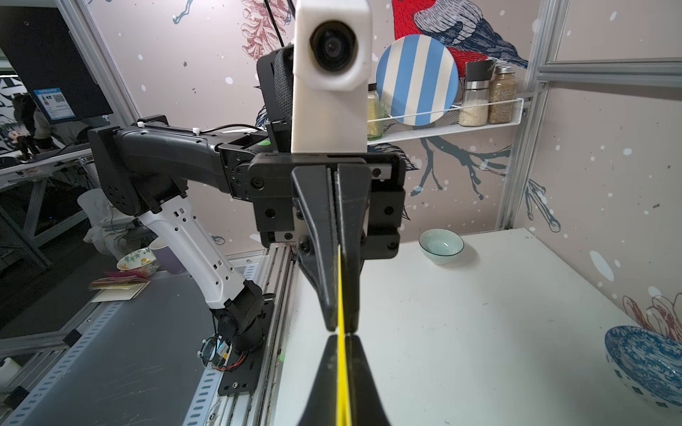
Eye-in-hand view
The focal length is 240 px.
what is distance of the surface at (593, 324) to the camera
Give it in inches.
18.7 in
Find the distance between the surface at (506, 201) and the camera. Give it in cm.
77.3 cm
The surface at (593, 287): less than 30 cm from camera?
No
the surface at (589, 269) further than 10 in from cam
Yes
